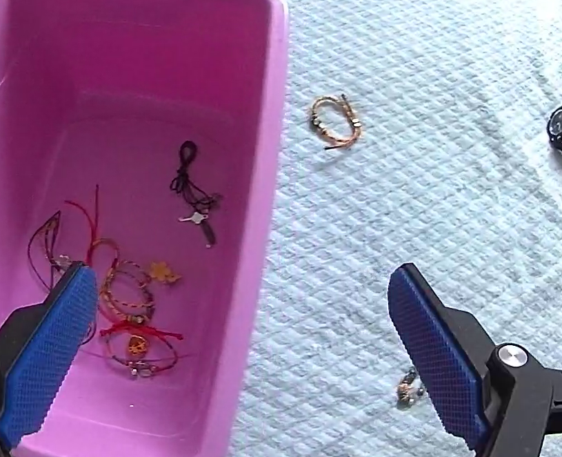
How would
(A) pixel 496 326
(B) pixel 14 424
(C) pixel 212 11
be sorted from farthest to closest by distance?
(A) pixel 496 326
(C) pixel 212 11
(B) pixel 14 424

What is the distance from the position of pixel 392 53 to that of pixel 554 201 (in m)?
0.288

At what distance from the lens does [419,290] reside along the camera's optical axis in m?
0.106

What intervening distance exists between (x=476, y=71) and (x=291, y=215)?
1.060ft

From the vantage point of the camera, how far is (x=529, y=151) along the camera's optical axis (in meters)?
0.486

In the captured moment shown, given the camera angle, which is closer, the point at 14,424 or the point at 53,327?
the point at 14,424

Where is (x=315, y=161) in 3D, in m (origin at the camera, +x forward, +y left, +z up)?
(0.449, -0.037, 0.071)

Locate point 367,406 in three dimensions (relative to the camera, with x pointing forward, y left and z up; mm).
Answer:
(397, -88, -183)

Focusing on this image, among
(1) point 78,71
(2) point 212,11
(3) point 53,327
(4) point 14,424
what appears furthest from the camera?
(1) point 78,71

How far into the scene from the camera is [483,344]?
86 millimetres

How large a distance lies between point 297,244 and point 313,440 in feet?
0.660

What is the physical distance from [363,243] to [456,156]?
16.3 cm

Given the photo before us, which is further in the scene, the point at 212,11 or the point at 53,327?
the point at 212,11

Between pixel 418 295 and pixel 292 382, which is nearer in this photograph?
pixel 418 295

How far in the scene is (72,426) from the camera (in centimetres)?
23.8

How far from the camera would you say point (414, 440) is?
0.396 metres

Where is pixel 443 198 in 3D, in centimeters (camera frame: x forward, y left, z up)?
(45.9, -18.5, 2.9)

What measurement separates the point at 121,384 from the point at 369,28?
19.85 inches

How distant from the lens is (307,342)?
406 millimetres

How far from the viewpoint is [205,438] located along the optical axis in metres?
0.209

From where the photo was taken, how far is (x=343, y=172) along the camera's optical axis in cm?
44.9

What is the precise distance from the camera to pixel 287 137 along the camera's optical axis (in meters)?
0.450

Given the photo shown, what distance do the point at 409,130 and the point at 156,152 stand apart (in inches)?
11.37
